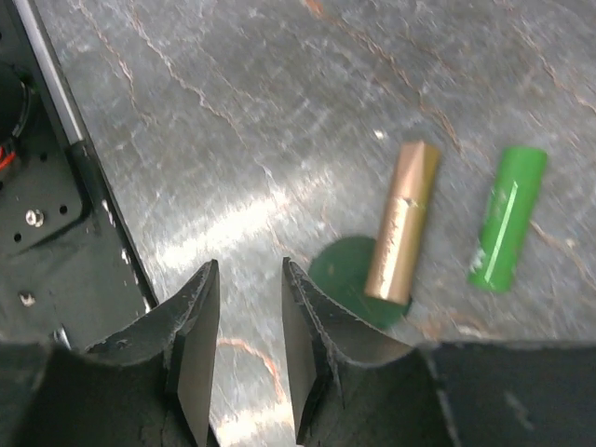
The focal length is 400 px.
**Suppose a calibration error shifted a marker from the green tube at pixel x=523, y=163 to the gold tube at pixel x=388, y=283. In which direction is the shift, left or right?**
Left.

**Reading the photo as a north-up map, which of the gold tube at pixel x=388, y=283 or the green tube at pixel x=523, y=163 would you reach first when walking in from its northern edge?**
The green tube.

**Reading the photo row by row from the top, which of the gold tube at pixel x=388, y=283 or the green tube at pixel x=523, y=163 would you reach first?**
The green tube.

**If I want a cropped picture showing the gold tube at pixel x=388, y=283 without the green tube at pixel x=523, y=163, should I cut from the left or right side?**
Right.

